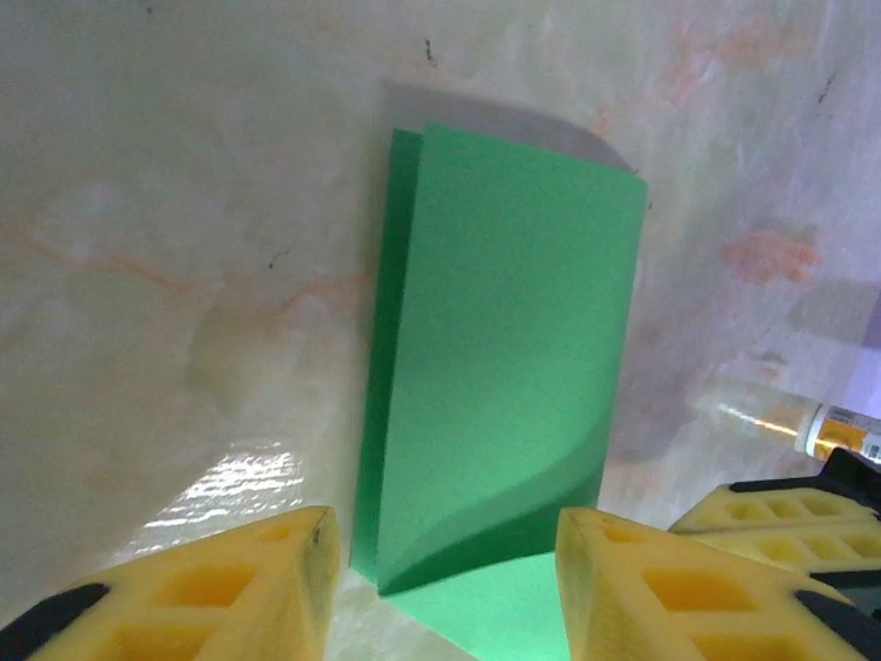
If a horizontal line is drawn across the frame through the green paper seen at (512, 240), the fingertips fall below it.
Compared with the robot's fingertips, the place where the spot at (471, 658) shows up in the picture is lower.
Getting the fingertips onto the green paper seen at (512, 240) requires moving 1.4 centimetres right, 3.0 centimetres up and 4.9 centimetres forward.
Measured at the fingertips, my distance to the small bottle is 31.3 centimetres.
